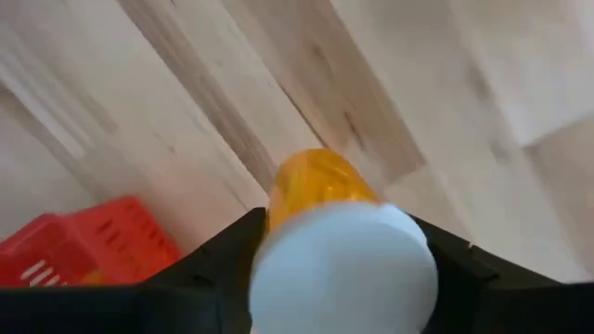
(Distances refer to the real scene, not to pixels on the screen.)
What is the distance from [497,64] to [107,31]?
200 mm

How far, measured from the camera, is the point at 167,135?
175mm

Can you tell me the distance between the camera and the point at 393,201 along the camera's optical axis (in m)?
0.175

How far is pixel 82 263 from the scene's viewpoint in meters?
0.137

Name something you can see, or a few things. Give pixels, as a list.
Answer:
- pill bottle [319,186]

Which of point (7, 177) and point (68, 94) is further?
point (7, 177)

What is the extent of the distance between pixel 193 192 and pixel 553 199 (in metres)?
0.207

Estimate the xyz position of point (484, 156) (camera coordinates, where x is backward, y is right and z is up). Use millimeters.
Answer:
(-161, 98, 6)

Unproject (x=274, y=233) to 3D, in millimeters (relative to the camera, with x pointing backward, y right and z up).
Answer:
(-68, -6, -15)

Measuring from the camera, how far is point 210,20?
0.152 metres

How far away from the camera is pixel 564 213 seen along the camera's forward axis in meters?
0.168

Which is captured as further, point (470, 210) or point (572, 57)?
point (470, 210)

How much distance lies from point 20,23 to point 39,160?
0.079 meters

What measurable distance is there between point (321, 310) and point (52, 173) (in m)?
0.205

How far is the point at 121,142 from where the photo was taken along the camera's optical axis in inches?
7.05

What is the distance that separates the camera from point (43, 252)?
0.452 feet

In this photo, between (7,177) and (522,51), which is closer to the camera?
(522,51)

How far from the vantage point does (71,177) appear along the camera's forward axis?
0.625 ft
